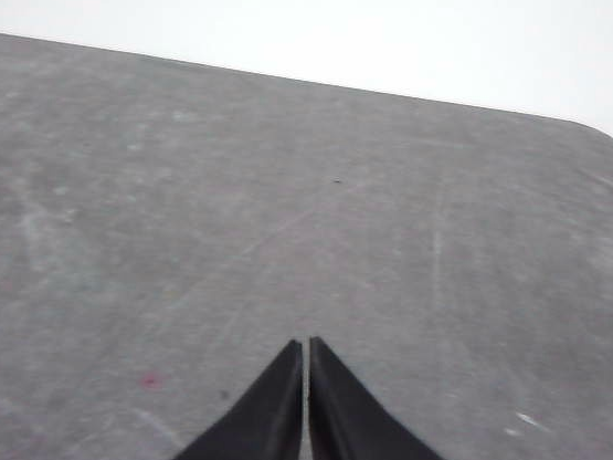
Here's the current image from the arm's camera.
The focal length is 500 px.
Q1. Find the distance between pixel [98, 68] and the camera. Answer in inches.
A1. 24.3 in

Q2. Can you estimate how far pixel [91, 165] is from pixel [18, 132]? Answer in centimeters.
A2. 9.0 cm

